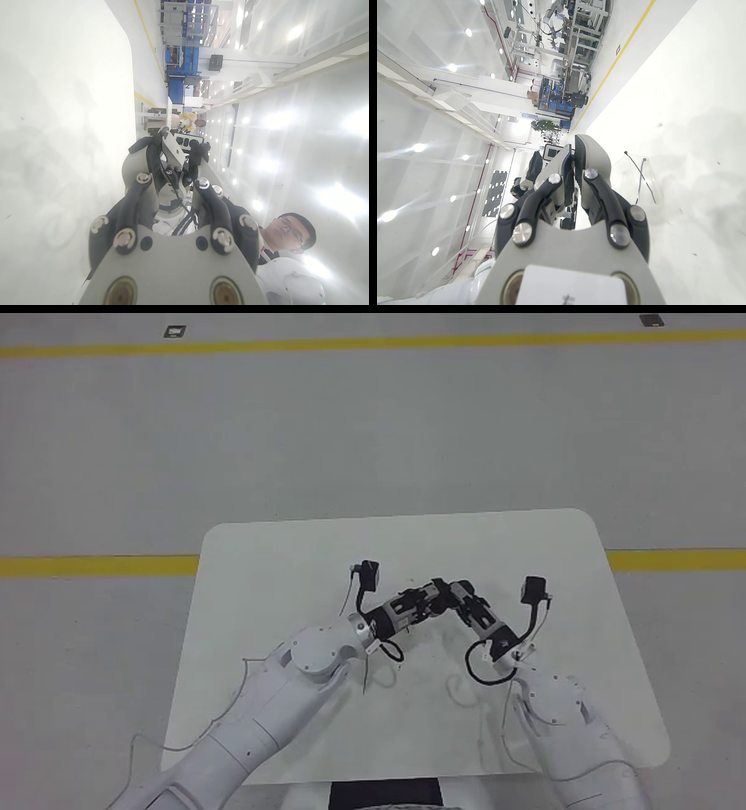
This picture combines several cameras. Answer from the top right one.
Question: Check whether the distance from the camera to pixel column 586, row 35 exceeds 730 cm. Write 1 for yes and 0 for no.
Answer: 0

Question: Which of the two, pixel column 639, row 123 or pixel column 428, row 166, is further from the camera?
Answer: Pixel column 428, row 166

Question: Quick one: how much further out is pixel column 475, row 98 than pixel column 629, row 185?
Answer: ~518 cm

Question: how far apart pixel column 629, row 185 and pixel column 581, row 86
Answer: ~497 cm

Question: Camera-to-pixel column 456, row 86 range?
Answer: ~541 cm

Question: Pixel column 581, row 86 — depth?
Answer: ~474 cm

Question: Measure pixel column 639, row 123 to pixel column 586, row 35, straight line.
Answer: ~414 cm

